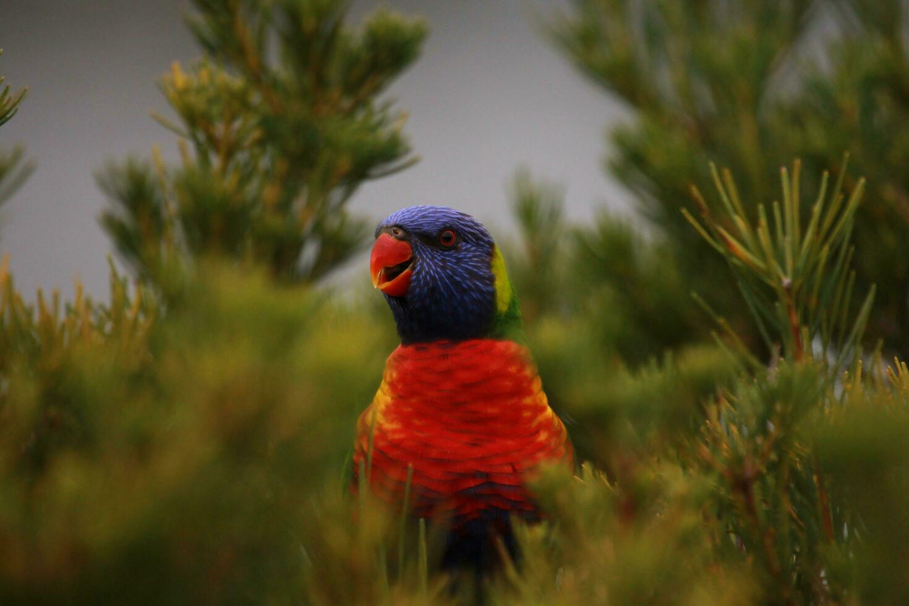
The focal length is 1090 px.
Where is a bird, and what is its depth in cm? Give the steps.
Location: (454, 388)
Opposite edges: (430, 208), (479, 568)
Apparent size = √((479 - 430)² + (568 - 208)²) = 363 px
True size ≈ 13.5 cm
Depth = focal length × true size / apparent size = 1090 × 13.5 / 363 = 40.5 cm
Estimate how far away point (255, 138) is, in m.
0.384
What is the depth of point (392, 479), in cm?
38.7
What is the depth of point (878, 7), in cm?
48.3
